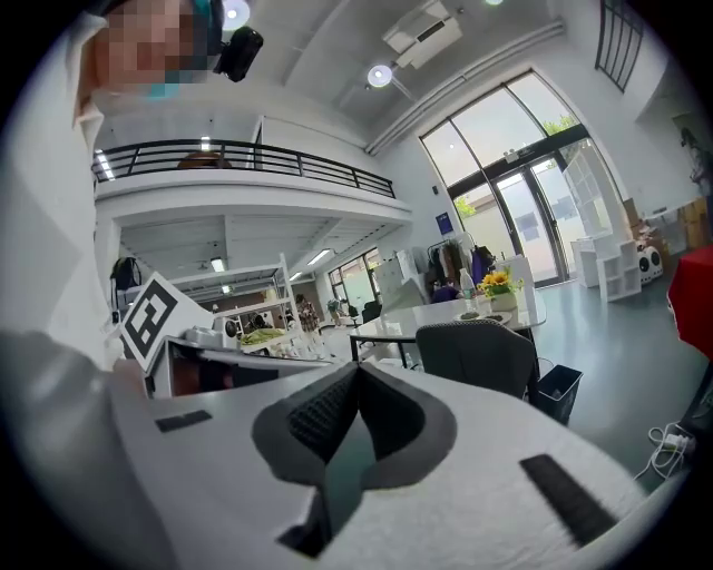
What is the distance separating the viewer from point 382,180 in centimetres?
414.2

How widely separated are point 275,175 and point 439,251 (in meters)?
3.292

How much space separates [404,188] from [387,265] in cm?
213.6

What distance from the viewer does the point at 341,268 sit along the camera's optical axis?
6.319 meters

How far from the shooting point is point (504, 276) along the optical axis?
61.2cm

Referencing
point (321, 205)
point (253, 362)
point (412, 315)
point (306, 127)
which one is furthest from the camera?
point (306, 127)

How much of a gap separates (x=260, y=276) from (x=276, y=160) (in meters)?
2.104

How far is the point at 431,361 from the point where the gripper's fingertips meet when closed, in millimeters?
630

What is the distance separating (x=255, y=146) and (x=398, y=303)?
4416mm

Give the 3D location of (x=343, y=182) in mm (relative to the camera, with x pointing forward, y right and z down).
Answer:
(3338, -298, -2104)

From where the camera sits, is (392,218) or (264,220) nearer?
(264,220)

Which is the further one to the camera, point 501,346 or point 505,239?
point 505,239

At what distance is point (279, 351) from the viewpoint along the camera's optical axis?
6.697ft

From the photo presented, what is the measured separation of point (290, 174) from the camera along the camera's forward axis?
2.538 m

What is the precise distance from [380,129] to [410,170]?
5.532ft

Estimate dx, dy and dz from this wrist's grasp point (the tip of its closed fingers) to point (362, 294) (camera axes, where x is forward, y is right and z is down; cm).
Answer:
(590.9, 19.2, 49.6)

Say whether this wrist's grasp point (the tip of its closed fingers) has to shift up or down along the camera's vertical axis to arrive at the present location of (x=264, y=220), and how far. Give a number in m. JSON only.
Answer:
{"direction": "up", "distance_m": 1.105}

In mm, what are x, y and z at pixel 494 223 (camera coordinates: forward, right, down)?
(2925, 2922, -1200)

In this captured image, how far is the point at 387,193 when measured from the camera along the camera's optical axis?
13.558 ft

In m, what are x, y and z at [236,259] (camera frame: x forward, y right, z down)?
(3.660, -3.006, -0.480)

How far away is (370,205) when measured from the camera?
3111 millimetres

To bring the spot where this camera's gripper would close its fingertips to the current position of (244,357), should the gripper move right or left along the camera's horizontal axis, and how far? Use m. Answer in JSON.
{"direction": "left", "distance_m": 0.070}

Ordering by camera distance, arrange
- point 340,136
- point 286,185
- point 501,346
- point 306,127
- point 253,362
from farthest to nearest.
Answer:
point 340,136 > point 306,127 > point 286,185 > point 501,346 > point 253,362

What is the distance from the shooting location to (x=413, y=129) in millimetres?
3496

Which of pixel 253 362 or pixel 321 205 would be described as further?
pixel 321 205

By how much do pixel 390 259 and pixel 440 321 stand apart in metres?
3.692

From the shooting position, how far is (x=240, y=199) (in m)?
1.690
